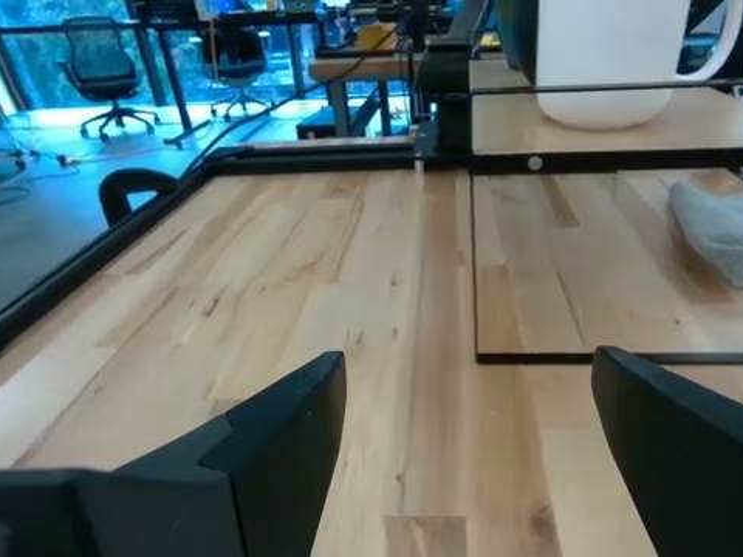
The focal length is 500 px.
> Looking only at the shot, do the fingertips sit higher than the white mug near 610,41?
No.
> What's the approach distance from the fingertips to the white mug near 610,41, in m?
0.223 m ahead.
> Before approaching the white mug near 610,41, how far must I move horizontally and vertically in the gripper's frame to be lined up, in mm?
Aligning the claw with the white mug near 610,41 in the gripper's frame takes 99 mm to the right and 89 mm up.
